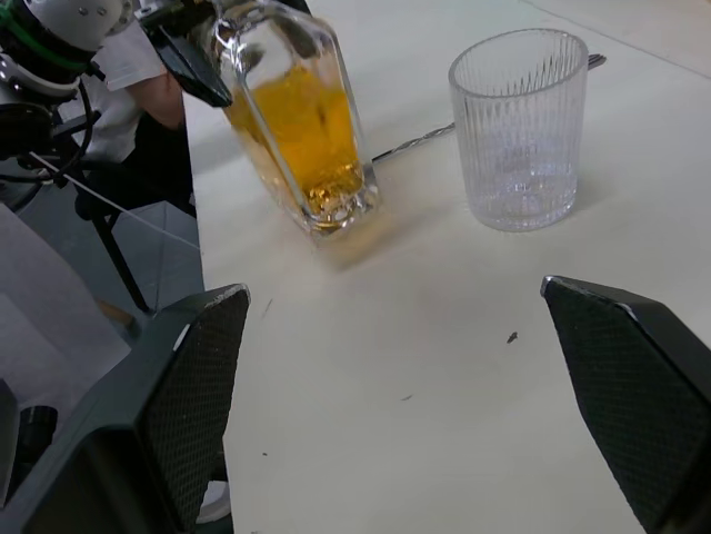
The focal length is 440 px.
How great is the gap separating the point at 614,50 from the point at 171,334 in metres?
0.435

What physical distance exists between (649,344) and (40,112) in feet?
1.371

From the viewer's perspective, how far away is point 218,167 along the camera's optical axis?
1.396 ft

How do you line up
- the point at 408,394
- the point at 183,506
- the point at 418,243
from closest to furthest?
1. the point at 183,506
2. the point at 408,394
3. the point at 418,243

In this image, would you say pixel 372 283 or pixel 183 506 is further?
pixel 372 283

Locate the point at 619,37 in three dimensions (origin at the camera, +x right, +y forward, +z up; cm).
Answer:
(23.4, 38.1, 19.8)

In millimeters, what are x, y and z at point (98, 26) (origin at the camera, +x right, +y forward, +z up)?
(-181, 309, 168)

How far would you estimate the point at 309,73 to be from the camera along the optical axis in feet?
0.755

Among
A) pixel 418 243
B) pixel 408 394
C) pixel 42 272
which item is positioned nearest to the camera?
pixel 408 394

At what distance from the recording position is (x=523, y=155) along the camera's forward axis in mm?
233

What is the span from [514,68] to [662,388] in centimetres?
23.4

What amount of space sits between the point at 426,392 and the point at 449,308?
53 millimetres

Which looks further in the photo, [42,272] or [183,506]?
[42,272]

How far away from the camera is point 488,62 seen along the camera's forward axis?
254mm

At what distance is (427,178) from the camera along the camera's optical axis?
0.332m

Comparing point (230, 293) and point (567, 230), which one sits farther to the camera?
point (567, 230)

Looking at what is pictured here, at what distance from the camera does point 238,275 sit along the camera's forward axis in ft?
1.046

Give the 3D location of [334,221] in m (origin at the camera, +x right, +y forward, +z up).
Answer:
(-0.012, 0.283, 0.027)

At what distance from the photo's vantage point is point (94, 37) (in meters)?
0.316

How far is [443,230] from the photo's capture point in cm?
29.4

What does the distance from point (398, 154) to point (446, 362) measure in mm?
190

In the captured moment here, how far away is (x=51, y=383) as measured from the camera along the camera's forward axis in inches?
29.42

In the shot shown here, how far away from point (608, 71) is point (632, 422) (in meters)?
0.371
